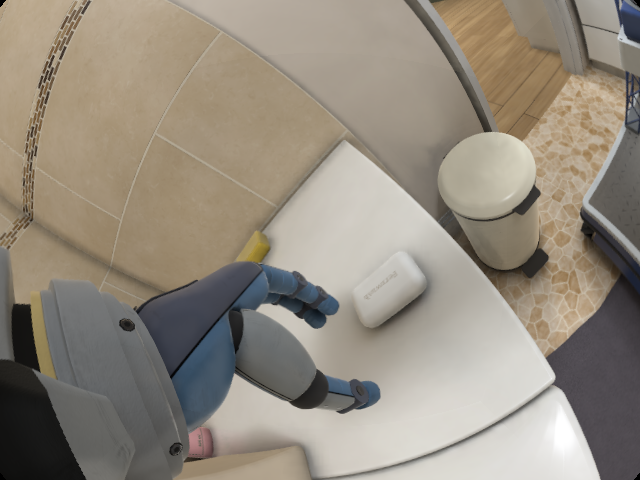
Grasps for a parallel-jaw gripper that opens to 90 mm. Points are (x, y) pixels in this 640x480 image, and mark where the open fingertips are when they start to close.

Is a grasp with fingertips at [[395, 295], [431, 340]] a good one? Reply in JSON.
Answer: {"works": false, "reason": "finger_hits_object"}

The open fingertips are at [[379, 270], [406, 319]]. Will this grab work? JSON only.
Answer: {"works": true}

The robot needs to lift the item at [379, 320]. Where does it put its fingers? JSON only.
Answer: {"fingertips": [[364, 276], [395, 335]]}

